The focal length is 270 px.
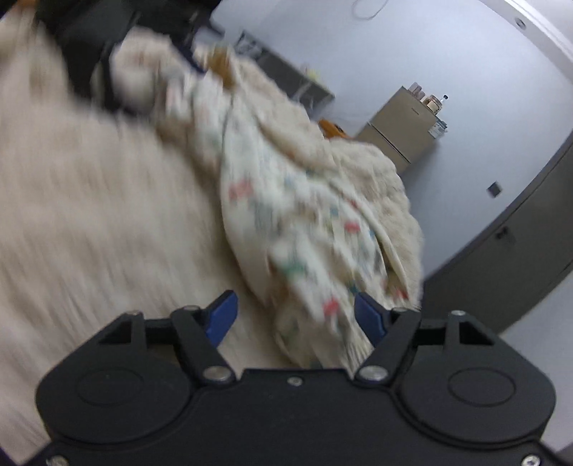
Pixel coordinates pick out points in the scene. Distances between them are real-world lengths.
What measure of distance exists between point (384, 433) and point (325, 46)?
2.59 metres

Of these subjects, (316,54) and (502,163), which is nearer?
(502,163)

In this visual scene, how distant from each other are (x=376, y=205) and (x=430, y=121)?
1.12 metres

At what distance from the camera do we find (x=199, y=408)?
0.04 meters

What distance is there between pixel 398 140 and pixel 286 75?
1.10 metres

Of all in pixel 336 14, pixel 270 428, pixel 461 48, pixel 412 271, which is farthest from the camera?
pixel 336 14

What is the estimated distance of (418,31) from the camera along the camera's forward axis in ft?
5.05

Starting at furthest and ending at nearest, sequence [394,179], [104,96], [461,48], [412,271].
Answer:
1. [461,48]
2. [394,179]
3. [412,271]
4. [104,96]

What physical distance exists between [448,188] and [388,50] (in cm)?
122.4

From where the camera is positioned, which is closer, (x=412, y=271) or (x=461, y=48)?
(x=412, y=271)

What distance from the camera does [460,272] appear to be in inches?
66.86

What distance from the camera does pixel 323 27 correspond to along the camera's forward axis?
1.92m

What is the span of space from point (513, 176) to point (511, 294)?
34.18 inches

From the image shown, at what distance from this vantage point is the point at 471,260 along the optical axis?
1.65 meters

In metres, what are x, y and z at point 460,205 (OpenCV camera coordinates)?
(1.195, -0.207, 1.669)

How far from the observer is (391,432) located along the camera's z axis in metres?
0.04

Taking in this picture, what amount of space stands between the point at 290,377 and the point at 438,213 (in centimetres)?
201.2

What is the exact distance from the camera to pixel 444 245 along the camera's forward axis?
1770mm

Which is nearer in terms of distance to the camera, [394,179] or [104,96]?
[104,96]

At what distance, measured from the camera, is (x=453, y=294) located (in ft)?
5.71

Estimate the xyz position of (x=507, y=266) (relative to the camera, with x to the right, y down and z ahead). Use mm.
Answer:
(1545, 242, 1483)

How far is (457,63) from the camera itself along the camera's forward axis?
1456 millimetres

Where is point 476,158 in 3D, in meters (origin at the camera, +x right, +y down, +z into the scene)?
(1.304, -0.546, 1.550)
